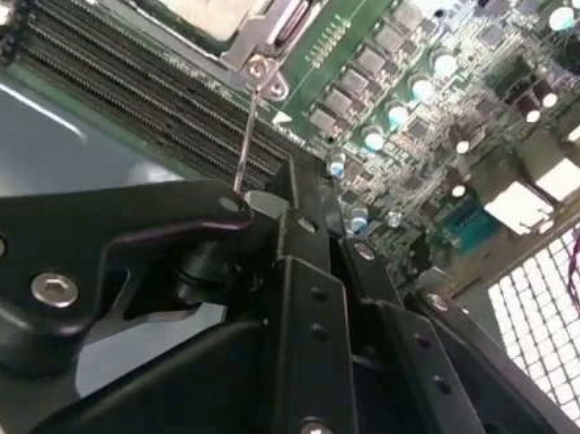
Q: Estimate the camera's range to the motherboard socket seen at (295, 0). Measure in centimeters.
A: 19.2 cm
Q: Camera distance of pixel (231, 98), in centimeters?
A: 22.3 cm
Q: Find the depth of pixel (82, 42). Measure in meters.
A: 0.210 m
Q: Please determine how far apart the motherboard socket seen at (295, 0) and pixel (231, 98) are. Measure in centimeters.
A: 5.1 cm
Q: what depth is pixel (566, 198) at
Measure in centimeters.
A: 20.8 cm
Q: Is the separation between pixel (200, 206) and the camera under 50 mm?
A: No
